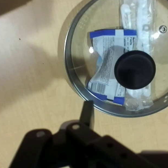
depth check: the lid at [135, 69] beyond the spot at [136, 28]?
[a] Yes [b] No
b
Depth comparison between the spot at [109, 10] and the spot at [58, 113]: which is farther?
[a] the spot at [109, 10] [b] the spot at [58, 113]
b
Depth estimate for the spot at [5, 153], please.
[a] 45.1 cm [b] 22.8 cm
a
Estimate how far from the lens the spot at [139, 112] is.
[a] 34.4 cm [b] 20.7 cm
a
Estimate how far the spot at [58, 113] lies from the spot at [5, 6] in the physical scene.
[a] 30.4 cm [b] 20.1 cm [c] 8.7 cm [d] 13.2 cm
b
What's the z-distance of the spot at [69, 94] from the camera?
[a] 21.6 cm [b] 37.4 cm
b
